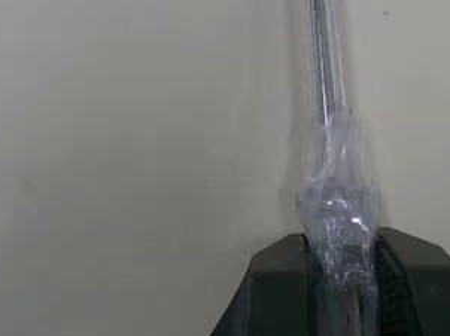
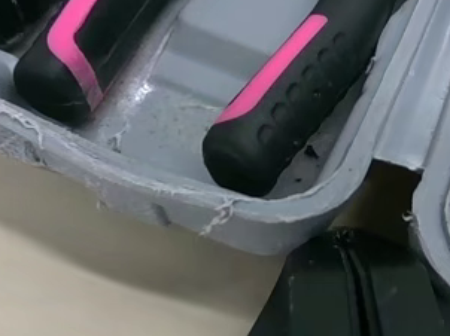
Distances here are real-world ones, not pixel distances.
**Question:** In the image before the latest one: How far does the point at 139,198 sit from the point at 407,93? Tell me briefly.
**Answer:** Somewhere around 2.1 in.

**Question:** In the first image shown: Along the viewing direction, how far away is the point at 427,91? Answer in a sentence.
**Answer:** I'd estimate 4.2 in.

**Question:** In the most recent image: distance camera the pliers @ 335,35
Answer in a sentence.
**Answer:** Its depth is about 3.8 in.

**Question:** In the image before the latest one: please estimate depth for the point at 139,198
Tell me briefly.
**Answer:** Somewhere near 4.4 in.

